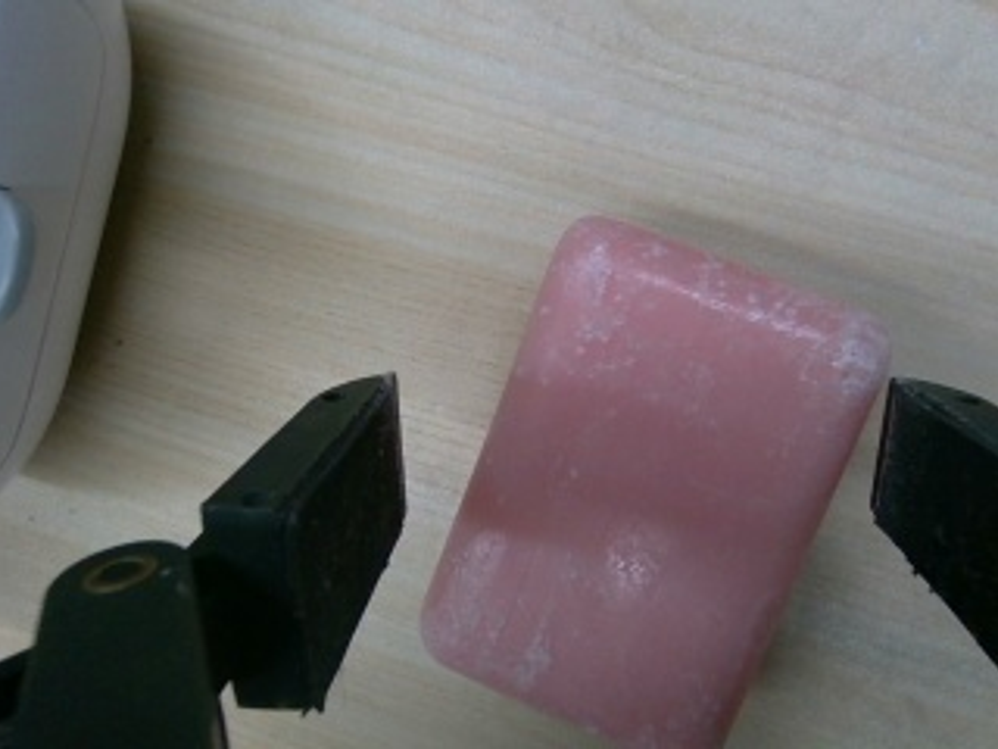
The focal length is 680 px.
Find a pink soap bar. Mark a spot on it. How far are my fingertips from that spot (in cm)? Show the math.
Where the fingertips would meet: pixel (632, 413), depth ≈ 11.2 cm
Pink soap bar: pixel (697, 376), depth ≈ 9.7 cm
Forward = object depth - fingertip depth = 9.7 - 11.2 = -1.5 cm
Right of the fingertips ≈ 0.8 cm
Down from the fingertips ≈ -0.6 cm
Straight-line distance = √(forward² + right² + down²) = √((-1.5)² + 0.8² + (-0.6)²) = 1.8 cm
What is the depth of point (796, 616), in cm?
12.5
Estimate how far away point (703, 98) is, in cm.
12.4
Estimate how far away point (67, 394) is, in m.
0.146
